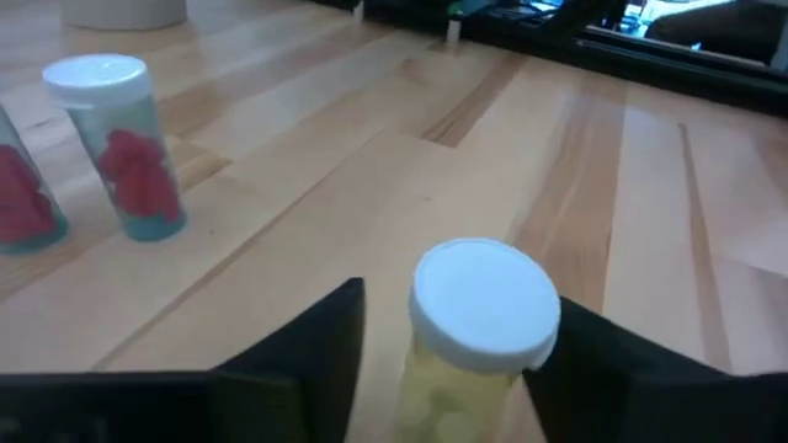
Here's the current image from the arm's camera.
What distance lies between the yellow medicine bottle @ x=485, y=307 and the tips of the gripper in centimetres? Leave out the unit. 4.0
